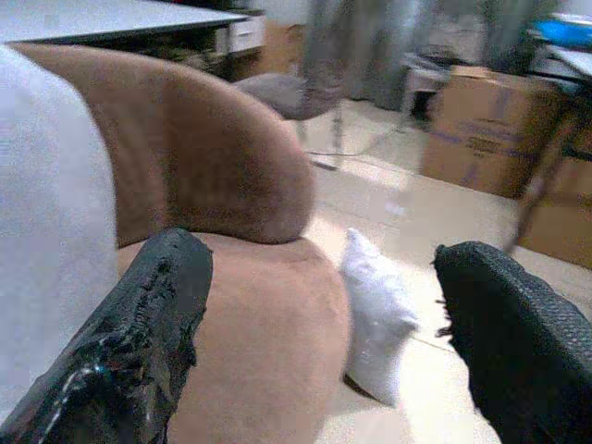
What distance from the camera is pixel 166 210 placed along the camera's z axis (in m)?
0.805

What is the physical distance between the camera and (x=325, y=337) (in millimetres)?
628

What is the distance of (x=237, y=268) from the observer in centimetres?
72.2

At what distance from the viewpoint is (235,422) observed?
492 millimetres

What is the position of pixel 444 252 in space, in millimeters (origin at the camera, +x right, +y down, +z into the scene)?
(38, 8, 96)

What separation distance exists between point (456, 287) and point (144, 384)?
70mm

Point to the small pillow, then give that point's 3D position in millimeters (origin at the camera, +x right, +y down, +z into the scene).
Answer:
[377,315], at (163, 189, 740)

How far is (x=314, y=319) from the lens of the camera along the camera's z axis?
2.116 ft

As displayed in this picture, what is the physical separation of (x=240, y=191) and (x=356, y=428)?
60.9 centimetres

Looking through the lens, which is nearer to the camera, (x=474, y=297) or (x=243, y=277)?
(x=474, y=297)

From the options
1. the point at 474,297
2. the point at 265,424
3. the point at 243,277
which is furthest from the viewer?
the point at 243,277

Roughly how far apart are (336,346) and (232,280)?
0.707 ft

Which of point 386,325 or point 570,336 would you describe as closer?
point 570,336

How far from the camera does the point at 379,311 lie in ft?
2.414

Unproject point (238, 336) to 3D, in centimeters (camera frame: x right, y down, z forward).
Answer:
(-8.8, 18.1, 58.8)

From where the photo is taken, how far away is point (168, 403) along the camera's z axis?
7.0cm

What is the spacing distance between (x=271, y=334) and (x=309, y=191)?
0.314 m

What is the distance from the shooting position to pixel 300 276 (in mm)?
737
